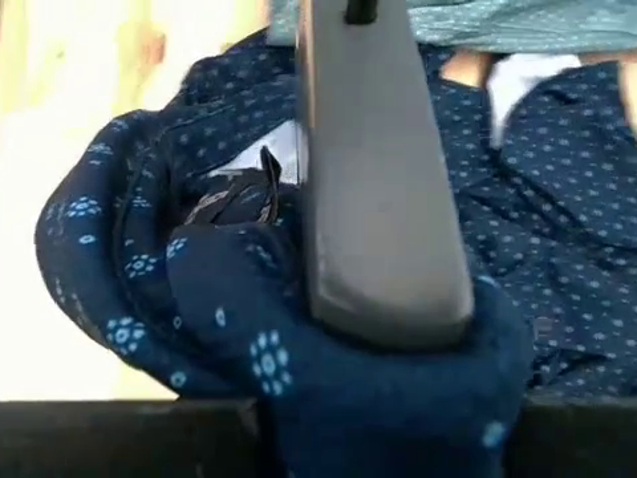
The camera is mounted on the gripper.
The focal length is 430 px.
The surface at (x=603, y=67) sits 36 cm from the camera.
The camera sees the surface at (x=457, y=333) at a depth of 7 cm.
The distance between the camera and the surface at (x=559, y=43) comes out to 36 cm.
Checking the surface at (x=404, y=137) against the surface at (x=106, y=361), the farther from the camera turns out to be the surface at (x=106, y=361).
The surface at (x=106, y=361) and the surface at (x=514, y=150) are 36 cm apart.
